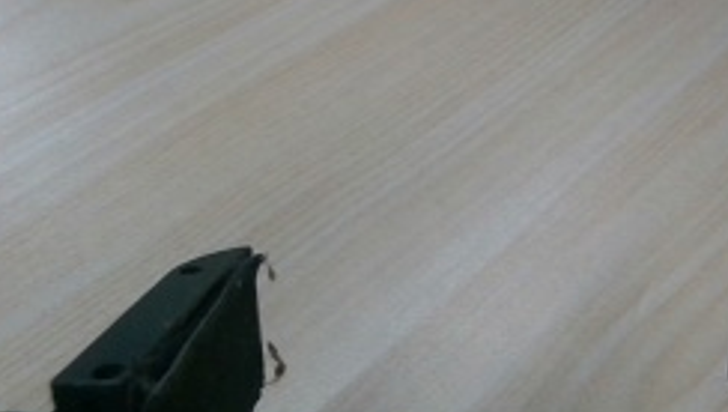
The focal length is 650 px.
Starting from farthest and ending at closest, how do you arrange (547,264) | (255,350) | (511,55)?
(511,55), (547,264), (255,350)

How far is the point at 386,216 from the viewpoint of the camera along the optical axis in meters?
0.150

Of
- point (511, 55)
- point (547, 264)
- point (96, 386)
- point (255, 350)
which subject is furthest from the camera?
point (511, 55)

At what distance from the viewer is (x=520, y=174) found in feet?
0.508

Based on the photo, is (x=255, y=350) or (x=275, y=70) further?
(x=275, y=70)

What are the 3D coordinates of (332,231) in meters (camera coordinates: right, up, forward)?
(-0.007, -0.006, 0.148)

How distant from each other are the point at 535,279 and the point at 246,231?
2.57 inches

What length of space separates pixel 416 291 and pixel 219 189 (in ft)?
0.174

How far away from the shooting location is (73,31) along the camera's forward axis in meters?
0.192

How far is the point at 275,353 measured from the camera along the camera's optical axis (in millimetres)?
132

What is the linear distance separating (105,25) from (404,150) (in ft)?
0.309

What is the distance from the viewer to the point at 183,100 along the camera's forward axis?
17.4cm

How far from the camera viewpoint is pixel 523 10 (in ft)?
0.621

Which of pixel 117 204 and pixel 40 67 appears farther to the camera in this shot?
pixel 40 67

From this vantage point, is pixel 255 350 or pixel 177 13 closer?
pixel 255 350

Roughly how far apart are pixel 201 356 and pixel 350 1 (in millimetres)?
140

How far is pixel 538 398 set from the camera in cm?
12.3

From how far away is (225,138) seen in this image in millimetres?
166

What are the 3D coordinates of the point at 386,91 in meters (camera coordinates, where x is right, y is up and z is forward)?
(0.006, 0.030, 0.173)

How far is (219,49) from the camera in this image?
0.185 m

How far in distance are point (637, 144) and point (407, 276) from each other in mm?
70

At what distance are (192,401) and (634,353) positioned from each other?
0.297ft

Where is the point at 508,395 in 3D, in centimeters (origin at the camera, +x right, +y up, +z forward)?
(2.8, -3.7, 12.3)
